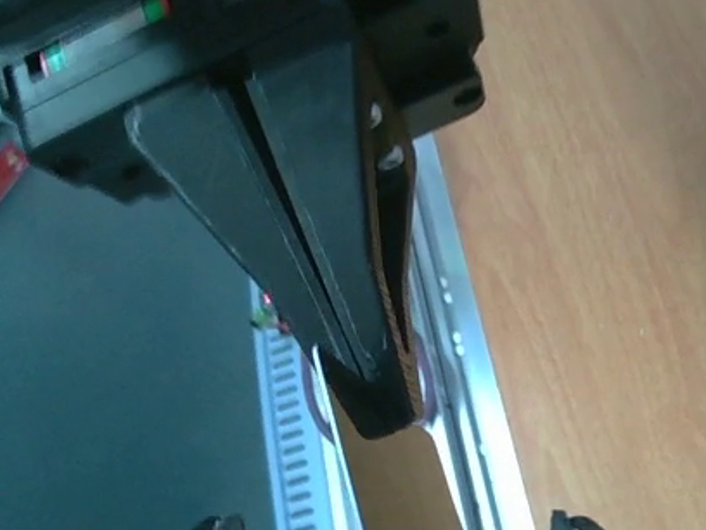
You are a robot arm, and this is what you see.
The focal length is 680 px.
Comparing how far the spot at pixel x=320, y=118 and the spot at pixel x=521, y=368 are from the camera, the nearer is the spot at pixel x=320, y=118.
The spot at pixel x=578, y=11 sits 52 centimeters from the camera.
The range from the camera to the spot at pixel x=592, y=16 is 52 centimeters.
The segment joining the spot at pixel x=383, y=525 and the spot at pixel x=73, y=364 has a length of 54 centimeters.
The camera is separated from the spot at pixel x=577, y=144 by 48 centimeters.
